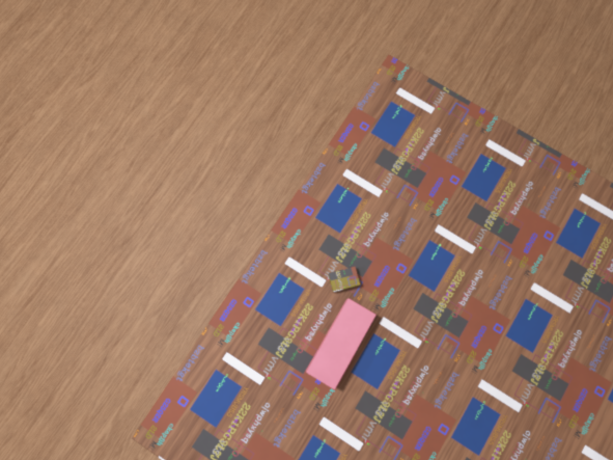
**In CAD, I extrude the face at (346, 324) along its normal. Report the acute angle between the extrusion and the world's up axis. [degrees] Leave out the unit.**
0

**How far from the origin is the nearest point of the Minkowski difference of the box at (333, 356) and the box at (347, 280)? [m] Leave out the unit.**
0.020

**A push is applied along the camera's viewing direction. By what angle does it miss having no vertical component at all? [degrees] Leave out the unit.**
77

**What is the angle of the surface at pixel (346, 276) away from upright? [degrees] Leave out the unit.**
90

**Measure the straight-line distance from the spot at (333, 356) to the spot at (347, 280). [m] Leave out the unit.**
0.148

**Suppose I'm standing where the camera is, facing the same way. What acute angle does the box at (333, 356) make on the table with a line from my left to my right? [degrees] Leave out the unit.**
59

